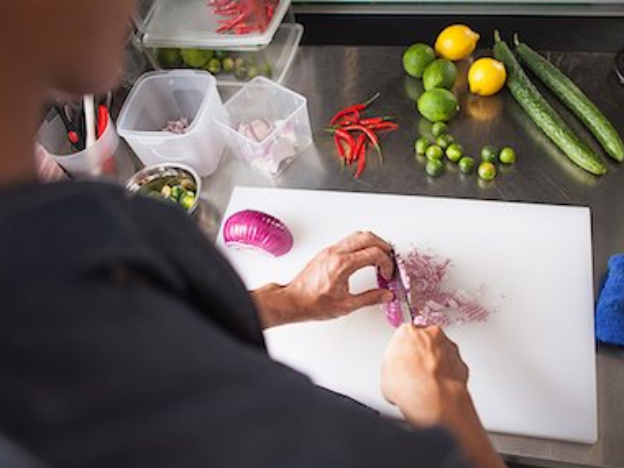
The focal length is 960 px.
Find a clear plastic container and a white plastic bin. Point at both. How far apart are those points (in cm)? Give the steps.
Clear plastic container: pixel (234, 58), depth ≈ 140.5 cm
White plastic bin: pixel (169, 107), depth ≈ 136.1 cm
Offset across the image ≈ 11.7 cm
Depth offset = 140.5 - 136.1 = 4.4 cm
Distance = √(offset across the image² + depth offset²) = √(11.7² + 4.4²) = 12.5 cm
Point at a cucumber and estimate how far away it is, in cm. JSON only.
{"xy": [546, 112], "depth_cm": 127.3}
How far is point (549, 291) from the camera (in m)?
1.142
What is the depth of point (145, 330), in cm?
68.3
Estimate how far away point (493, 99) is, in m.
1.331
